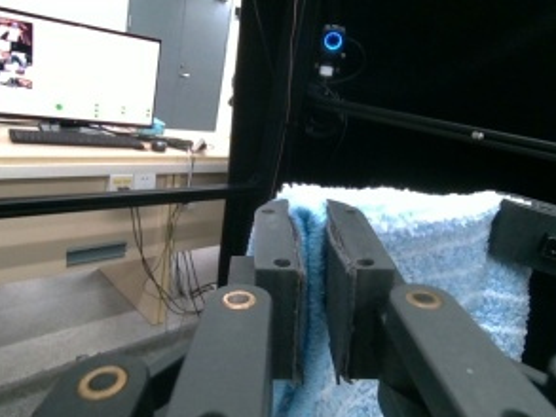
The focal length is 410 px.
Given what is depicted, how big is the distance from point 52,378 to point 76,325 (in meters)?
0.303

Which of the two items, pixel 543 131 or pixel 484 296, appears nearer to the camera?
pixel 484 296

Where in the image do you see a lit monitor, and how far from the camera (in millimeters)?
(63, 65), 1448 millimeters

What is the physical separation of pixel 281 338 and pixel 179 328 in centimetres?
176.5

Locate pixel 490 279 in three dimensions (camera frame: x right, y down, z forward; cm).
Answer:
(9.2, 3.1, 18.1)

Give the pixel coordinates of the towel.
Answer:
(439, 260)

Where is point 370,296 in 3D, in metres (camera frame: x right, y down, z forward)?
(0.018, 0.017, 0.079)

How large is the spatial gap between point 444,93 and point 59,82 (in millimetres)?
1291

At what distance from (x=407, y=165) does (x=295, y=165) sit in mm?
388

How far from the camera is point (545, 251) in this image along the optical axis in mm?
166

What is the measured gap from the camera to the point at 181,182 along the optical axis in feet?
5.102

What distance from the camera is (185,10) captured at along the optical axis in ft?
13.388

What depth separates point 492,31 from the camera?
1.016 meters

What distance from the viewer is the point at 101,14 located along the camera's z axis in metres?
3.263

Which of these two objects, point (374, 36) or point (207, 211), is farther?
point (207, 211)

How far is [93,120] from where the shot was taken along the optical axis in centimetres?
157.5

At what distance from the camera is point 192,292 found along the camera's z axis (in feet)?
6.422

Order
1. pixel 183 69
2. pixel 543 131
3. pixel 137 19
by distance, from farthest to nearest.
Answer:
pixel 183 69, pixel 137 19, pixel 543 131

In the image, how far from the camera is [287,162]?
141.0 cm
